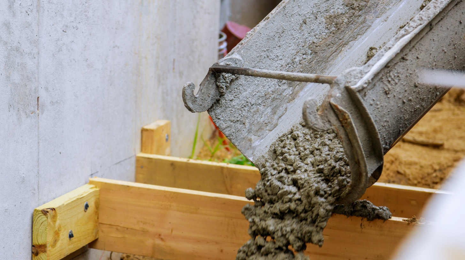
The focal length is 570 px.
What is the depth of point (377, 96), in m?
1.496
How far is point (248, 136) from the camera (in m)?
1.836
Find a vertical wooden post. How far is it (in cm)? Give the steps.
Pixel: (156, 138)
Edges: (151, 154), (163, 120)
Span in pixels = √((163 − 151)² + (154 − 120)²) = 36 px
Real span ≈ 15.4 cm
Distance from the camera = focal length × real span / span in pixels = 570 × 15.4 / 36 = 243.8 cm
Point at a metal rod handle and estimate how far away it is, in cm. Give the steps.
Pixel: (274, 74)
Edges: (209, 68), (333, 80)
Span in pixels = √((333 − 209)² + (80 − 68)²) = 125 px
Real span ≈ 34.6 cm
Distance from the camera = focal length × real span / span in pixels = 570 × 34.6 / 125 = 157.8 cm
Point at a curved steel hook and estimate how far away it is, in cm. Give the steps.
Pixel: (202, 94)
Edges: (186, 107), (216, 80)
Span in pixels = √((216 − 186)² + (107 − 80)²) = 40 px
Real span ≈ 12.5 cm
Distance from the camera = focal length × real span / span in pixels = 570 × 12.5 / 40 = 178.1 cm
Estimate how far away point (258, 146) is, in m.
1.834
